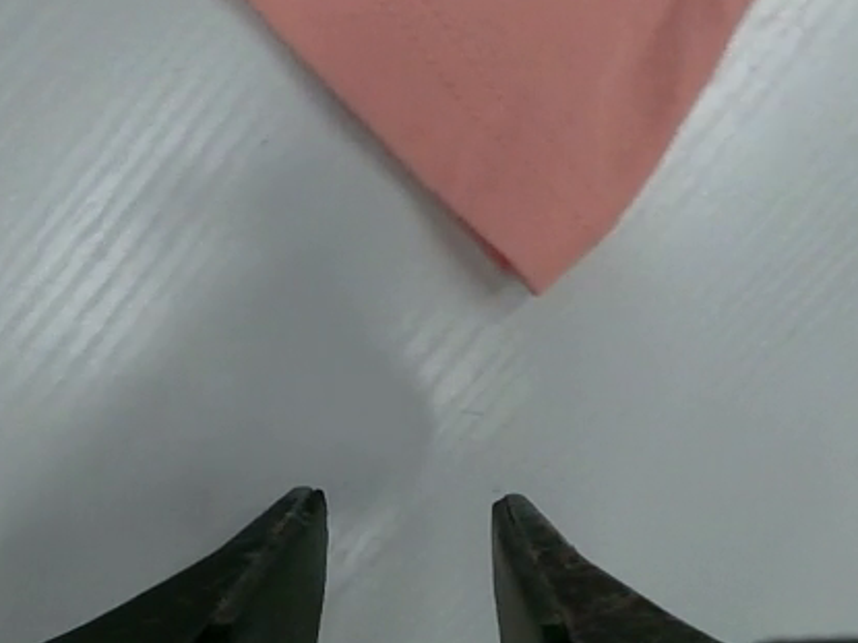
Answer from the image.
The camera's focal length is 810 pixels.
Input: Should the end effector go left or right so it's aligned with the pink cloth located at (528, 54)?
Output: Right.
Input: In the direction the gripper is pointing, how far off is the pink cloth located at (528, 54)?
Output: 0.080 meters.
